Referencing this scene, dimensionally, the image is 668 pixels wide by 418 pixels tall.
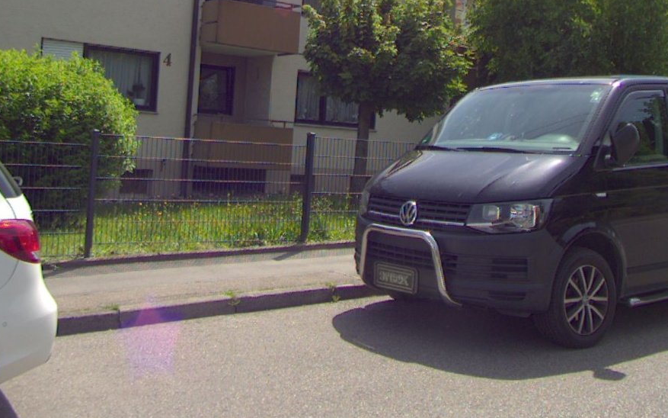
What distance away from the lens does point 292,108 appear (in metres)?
19.2

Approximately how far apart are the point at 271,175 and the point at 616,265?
43.5 feet

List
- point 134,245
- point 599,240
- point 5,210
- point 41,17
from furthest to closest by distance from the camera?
point 41,17 > point 134,245 > point 599,240 > point 5,210

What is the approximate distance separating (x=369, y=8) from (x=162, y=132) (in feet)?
19.0

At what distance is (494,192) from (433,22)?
831 cm

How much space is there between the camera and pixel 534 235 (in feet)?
17.3

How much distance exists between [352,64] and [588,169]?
797cm

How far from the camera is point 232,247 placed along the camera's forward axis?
7.89m

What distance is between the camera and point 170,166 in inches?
661

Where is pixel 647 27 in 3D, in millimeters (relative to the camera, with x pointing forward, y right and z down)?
(17842, 7140, -4032)

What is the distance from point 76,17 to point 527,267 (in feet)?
41.0

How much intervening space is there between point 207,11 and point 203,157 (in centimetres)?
314

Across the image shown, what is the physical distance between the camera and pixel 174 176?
1688 centimetres

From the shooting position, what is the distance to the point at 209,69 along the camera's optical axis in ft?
64.5

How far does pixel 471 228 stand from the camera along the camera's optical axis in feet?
17.5

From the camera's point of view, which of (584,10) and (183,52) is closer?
(183,52)

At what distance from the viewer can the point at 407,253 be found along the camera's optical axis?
566cm

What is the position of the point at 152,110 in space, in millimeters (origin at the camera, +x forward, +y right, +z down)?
(16298, -4047, -2104)

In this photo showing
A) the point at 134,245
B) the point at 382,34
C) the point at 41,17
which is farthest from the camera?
the point at 41,17

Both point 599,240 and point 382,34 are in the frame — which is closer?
point 599,240

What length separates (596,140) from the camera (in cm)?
577

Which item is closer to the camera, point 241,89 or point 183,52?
point 183,52

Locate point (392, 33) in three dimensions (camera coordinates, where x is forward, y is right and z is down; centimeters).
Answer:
(1331, 103, -301)
